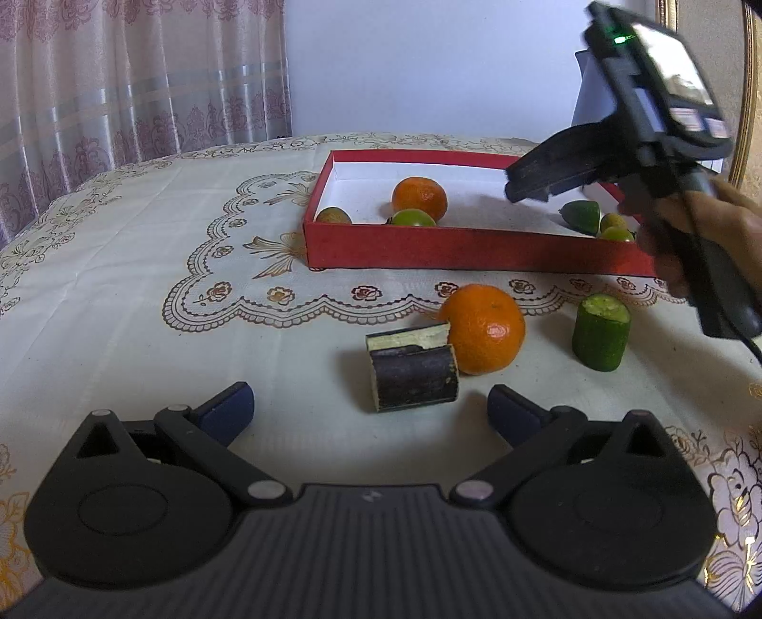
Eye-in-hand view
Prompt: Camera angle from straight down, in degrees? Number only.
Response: 50

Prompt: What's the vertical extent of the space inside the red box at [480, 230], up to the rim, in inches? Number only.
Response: 1

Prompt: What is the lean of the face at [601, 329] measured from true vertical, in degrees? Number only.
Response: 11

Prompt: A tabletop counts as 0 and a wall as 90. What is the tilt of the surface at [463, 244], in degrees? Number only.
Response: 84

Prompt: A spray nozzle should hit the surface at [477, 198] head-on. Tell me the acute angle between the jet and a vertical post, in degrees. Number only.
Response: 3

